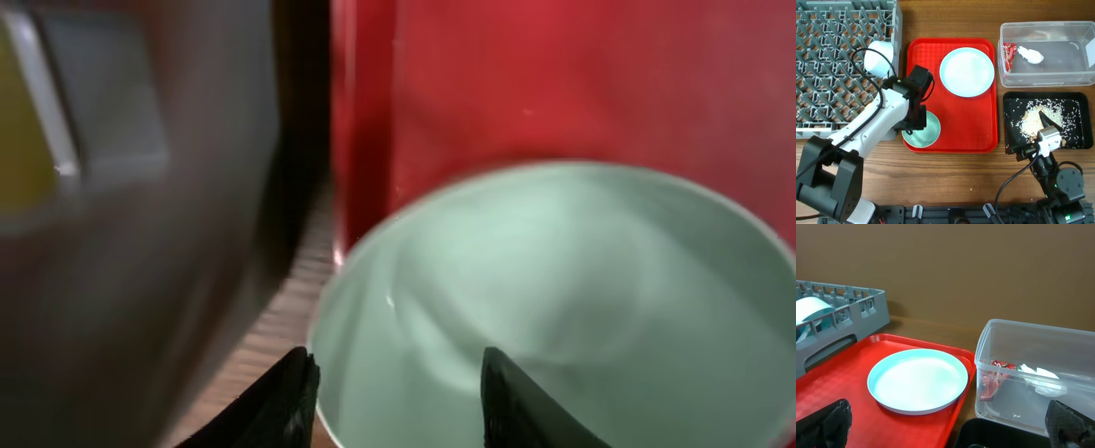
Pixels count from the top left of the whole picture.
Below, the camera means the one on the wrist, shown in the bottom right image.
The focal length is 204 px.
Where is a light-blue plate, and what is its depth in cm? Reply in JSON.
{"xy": [917, 378], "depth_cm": 39.8}
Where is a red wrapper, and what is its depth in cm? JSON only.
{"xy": [991, 378], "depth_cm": 28.2}
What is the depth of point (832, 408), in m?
0.081
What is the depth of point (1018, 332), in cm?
40.8
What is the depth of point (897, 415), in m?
0.317
